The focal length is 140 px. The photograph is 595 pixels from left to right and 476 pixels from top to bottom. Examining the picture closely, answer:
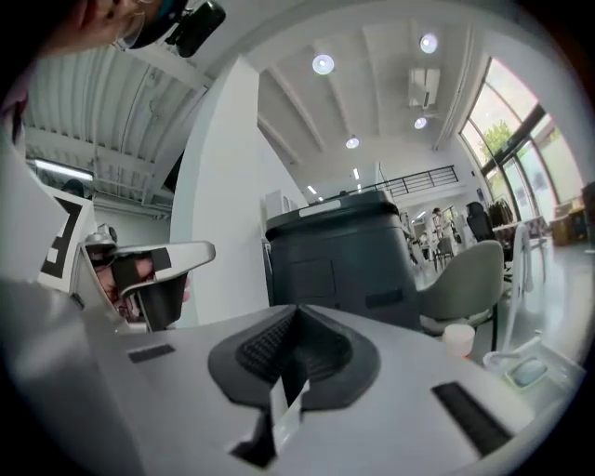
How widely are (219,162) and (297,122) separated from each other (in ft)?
18.366

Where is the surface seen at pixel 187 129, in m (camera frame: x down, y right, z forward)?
(-1.145, -1.183, 1.049)

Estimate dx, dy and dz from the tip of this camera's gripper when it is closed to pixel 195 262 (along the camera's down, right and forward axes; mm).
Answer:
(-27, -95, 14)

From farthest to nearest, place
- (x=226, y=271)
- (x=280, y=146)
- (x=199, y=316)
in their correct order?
(x=280, y=146) > (x=226, y=271) > (x=199, y=316)

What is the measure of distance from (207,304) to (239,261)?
0.141 meters

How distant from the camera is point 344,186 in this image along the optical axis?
5.663 meters

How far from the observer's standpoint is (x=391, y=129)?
13.156ft

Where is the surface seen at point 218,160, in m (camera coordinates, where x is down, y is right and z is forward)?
(-0.228, -0.236, 0.358)

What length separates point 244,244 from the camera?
1.307 feet

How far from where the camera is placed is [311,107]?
3.661 m

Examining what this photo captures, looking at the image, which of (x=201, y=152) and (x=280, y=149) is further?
(x=280, y=149)

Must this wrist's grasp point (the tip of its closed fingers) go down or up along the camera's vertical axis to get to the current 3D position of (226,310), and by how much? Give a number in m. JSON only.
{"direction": "down", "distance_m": 0.129}

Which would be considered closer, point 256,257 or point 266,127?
point 256,257

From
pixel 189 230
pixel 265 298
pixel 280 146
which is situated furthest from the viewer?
pixel 280 146

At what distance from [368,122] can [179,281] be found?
250.85 inches

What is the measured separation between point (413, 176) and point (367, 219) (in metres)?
5.951

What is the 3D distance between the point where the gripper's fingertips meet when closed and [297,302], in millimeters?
386

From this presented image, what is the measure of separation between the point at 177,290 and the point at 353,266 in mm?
408

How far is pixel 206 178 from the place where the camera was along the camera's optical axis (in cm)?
31.6

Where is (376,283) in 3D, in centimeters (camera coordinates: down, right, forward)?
(13.7, 23.2, 36.8)

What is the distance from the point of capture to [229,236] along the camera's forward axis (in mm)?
356

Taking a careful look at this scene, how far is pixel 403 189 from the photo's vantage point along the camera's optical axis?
14.598 ft

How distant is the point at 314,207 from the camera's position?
39.9cm

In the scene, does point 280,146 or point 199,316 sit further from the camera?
point 280,146

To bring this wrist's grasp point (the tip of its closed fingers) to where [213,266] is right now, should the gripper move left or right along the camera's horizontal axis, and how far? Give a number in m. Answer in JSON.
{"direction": "left", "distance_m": 0.191}

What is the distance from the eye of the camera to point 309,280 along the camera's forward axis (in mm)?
442

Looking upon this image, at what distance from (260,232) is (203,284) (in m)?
0.256
